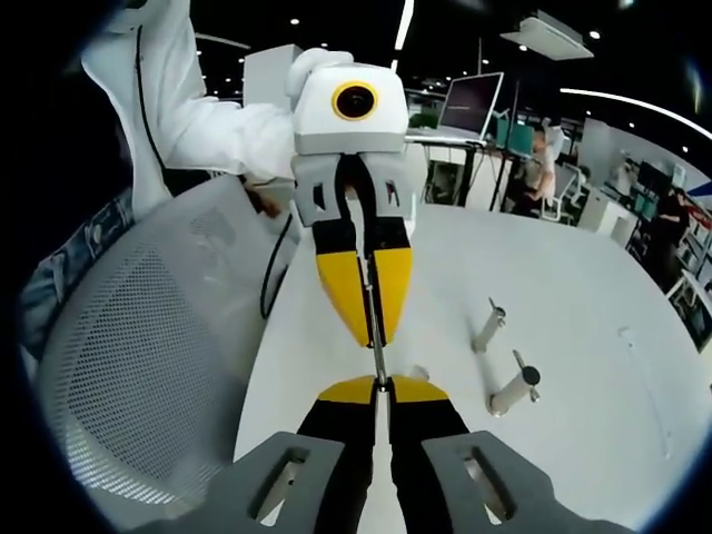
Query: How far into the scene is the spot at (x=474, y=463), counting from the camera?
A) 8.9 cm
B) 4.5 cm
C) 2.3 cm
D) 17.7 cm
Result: B)
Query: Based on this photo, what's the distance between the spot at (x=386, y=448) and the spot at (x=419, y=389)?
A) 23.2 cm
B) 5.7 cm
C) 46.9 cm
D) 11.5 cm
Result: D)
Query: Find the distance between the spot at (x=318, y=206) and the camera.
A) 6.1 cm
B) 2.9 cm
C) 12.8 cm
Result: C)
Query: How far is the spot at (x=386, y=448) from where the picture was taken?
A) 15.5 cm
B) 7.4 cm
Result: A)
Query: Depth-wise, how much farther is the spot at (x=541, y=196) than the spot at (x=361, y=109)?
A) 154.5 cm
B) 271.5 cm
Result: A)
